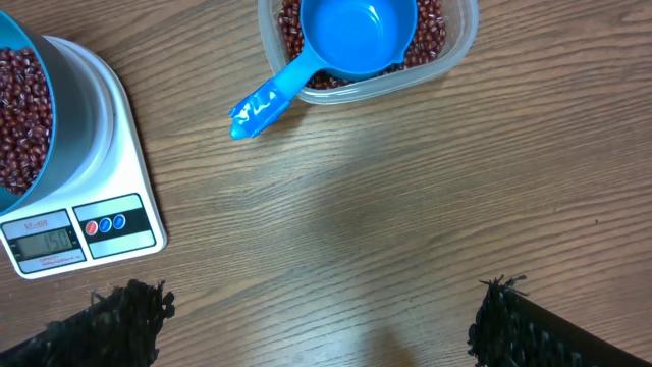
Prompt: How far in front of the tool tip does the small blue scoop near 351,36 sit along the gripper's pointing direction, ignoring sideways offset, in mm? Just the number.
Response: 221

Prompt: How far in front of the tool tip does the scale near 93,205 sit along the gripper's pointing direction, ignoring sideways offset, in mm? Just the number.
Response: 202

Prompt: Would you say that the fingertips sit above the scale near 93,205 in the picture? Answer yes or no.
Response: no

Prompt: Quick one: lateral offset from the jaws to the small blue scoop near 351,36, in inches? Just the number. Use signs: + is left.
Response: -0.9

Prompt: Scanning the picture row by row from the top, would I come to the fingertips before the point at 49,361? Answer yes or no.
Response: yes

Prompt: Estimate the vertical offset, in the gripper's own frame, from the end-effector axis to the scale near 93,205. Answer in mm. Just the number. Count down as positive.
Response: 79

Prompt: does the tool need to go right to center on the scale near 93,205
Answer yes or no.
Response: no

